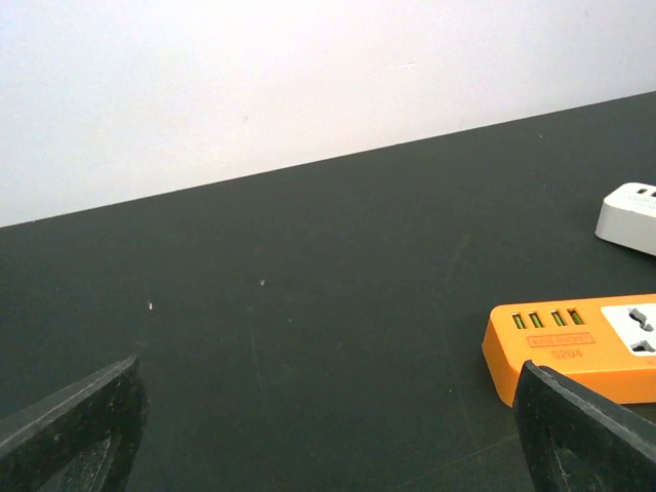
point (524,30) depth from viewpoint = 49.1 cm
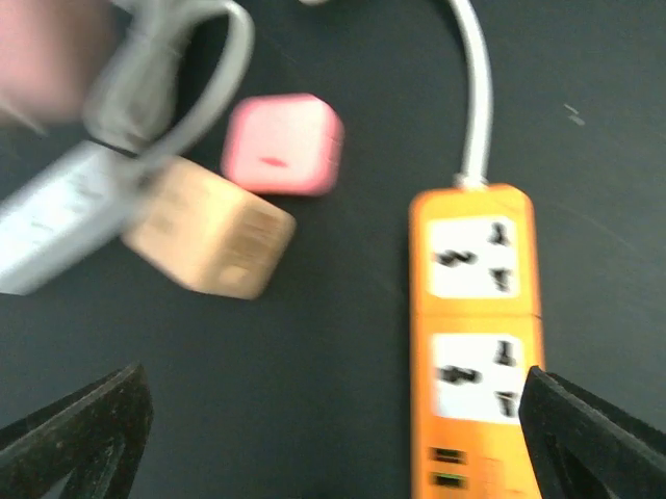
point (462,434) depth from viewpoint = 16.4 cm
